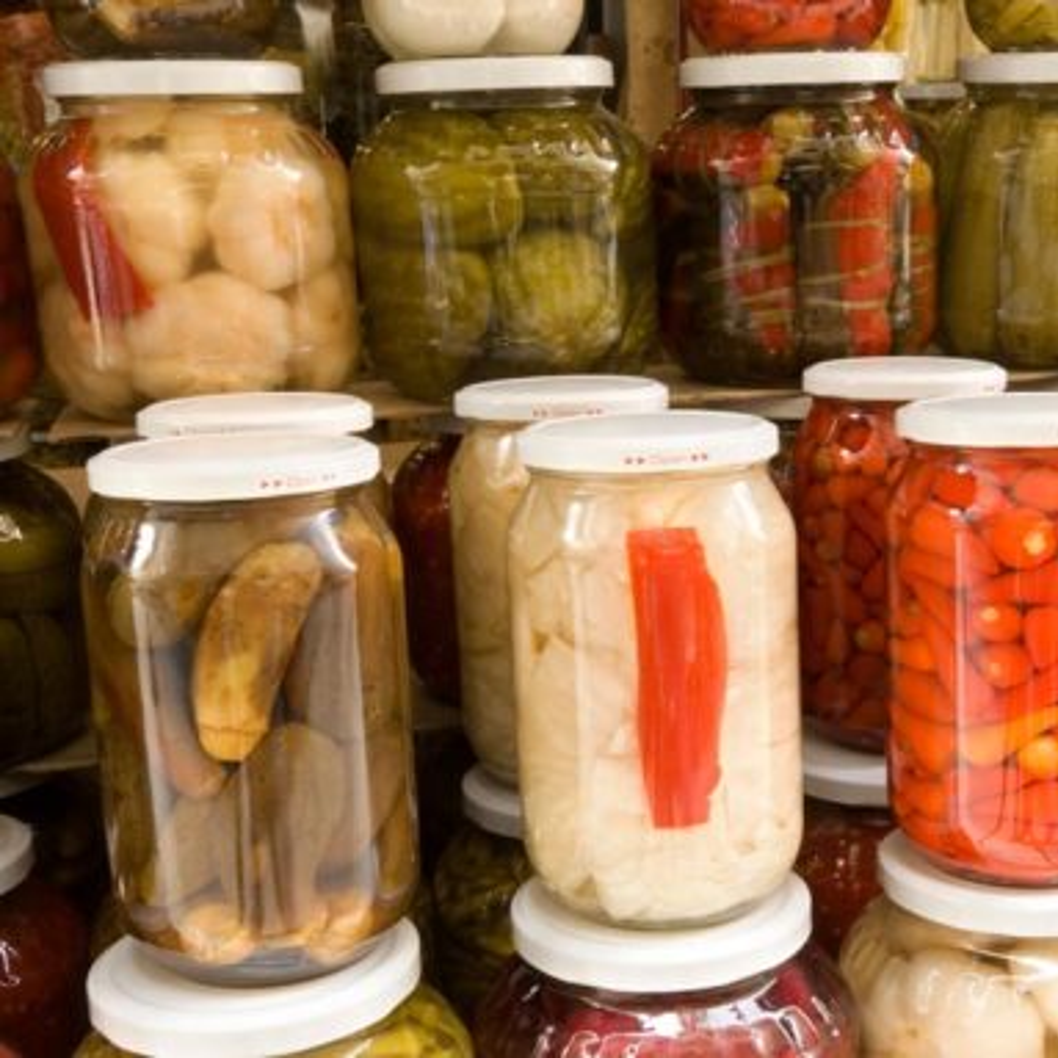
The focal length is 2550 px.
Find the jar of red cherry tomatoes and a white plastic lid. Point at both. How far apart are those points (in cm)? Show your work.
Jar of red cherry tomatoes: pixel (1028, 636), depth ≈ 81.6 cm
White plastic lid: pixel (658, 948), depth ≈ 81.2 cm
Offset in the image plane ≈ 15.5 cm
Depth offset = 81.6 − 81.2 = 0.4 cm
Distance = √(offset in the image plane² + depth offset²) = √(15.5² + 0.4²) = 15.5 cm
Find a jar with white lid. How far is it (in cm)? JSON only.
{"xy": [249, 700], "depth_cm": 77.8}
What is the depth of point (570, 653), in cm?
80.5
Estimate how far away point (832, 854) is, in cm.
96.1
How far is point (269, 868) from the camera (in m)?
0.792
